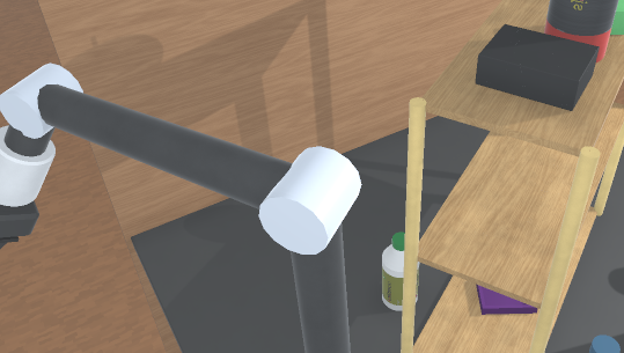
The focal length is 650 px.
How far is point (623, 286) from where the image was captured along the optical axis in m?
1.135

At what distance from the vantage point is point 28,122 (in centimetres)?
78.0

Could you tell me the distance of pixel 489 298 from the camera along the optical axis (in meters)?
1.124

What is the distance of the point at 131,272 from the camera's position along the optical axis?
210.7 cm

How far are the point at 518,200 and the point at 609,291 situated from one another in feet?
1.096

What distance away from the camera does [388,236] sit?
1.267 m

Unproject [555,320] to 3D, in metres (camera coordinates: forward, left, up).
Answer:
(1.083, -0.412, -0.243)

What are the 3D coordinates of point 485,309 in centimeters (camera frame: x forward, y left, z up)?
(109.3, -29.5, -22.6)

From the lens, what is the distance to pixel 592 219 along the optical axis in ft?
4.094

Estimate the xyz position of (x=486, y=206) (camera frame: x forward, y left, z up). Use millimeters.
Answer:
(943, -257, -44)

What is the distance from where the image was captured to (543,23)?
835 millimetres

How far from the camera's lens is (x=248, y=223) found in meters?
1.322

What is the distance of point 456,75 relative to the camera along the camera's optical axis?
75.5cm
